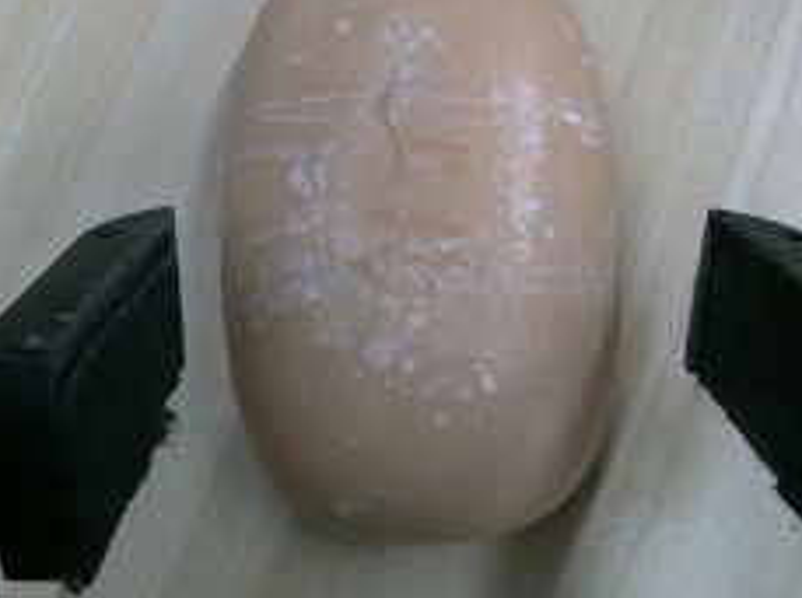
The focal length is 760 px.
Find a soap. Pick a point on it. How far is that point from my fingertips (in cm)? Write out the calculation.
Where the fingertips would meet: at (436, 260), depth ≈ 11.4 cm
Soap: at (422, 225), depth ≈ 10.3 cm
Ahead = object depth − fingertip depth = 10.3 − 11.4 = -1.1 cm
Right of the fingertips ≈ -0.3 cm
Down from the fingertips ≈ -0.5 cm
Distance = √(ahead² + right² + down²) = √((-1.1)² + (-0.3)² + (-0.5)²) = 1.2 cm
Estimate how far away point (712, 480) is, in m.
0.12
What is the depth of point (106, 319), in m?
0.07
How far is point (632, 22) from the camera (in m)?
0.13
